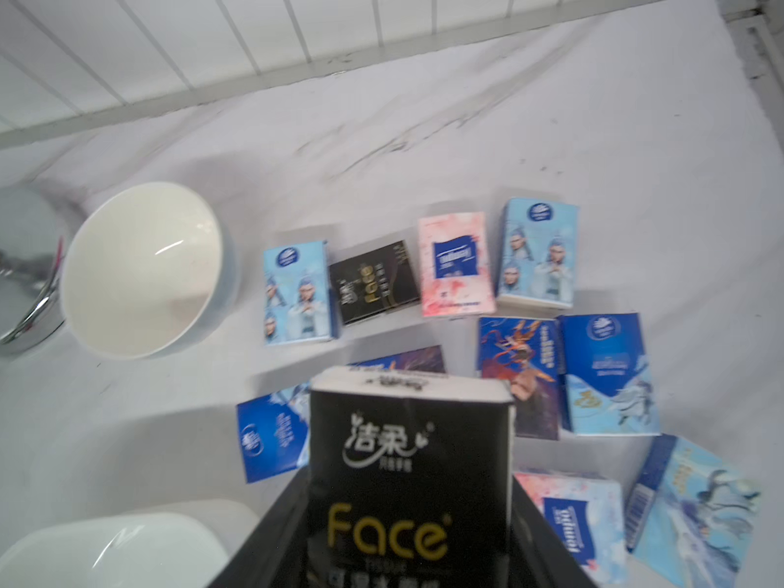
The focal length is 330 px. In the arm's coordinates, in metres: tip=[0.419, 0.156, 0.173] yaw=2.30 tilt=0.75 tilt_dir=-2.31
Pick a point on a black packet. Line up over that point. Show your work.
Black packet: at (406, 449)
Spot straight below the gripper: (406, 482)
Gap right in the picture: about 0.001 m
Gap up in the picture: about 0.012 m
Picture right, in the arm's axes = (cos(yaw), sin(yaw)) = (cos(2.30), sin(2.30)) = (-0.666, 0.746)
Picture up, in the arm's axes = (-sin(yaw), cos(yaw)) = (-0.746, -0.666)
Move = gap right * picture right + gap up * picture up = 0.001 * (-0.666, 0.746) + 0.012 * (-0.746, -0.666) = (-0.010, -0.007) m
Goal = tip + move = (0.419, 0.156) + (-0.010, -0.007) = (0.409, 0.149) m
Length of the move = sqrt((-0.010)^2 + (-0.007)^2) = 0.012 m
Lined up to begin with (within 0.02 m)? 0.012 < 0.02, so yes
